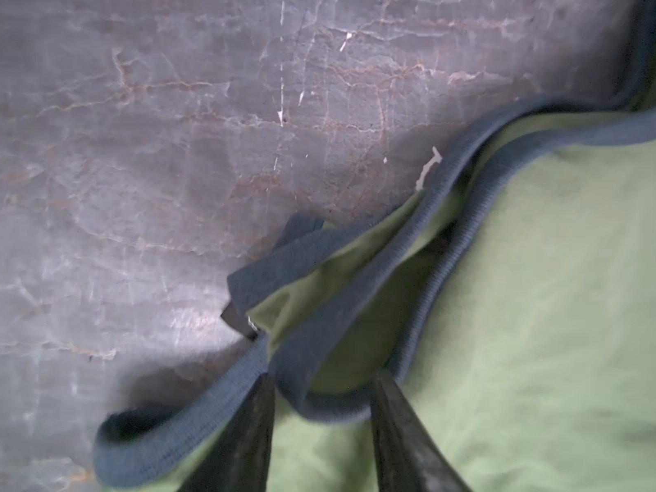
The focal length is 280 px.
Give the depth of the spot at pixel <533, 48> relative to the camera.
134 millimeters.
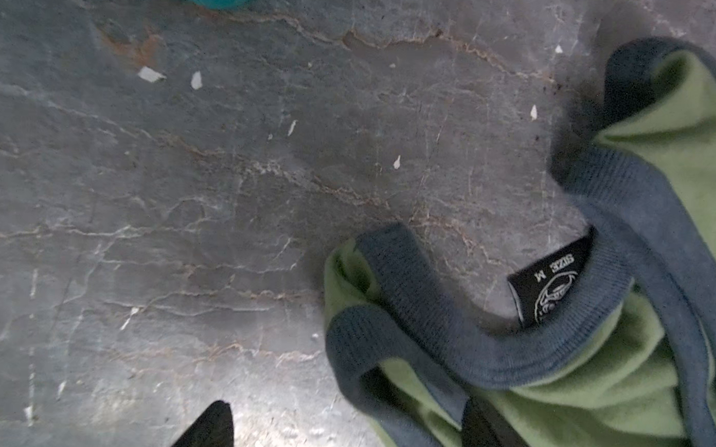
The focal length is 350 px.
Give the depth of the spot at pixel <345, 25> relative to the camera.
124 millimeters.
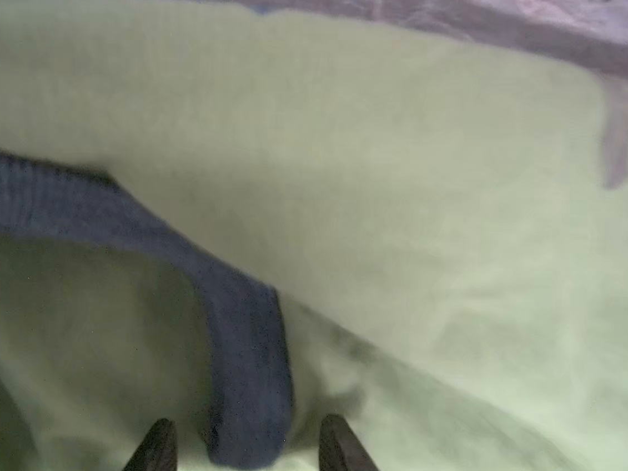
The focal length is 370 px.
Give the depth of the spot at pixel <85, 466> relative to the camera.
85 millimeters.
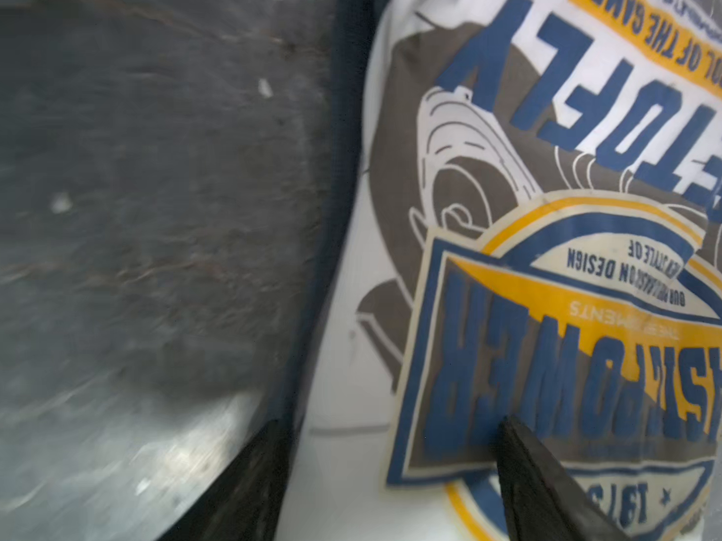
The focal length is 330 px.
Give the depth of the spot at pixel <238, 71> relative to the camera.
95 millimeters.
